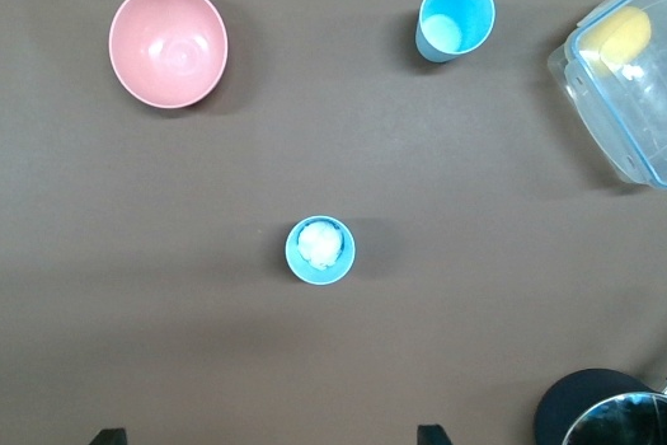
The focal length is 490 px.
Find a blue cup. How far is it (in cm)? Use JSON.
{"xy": [458, 10], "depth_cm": 55.5}
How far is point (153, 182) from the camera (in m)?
0.619
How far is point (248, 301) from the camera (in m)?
0.638
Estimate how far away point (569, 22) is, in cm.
57.0
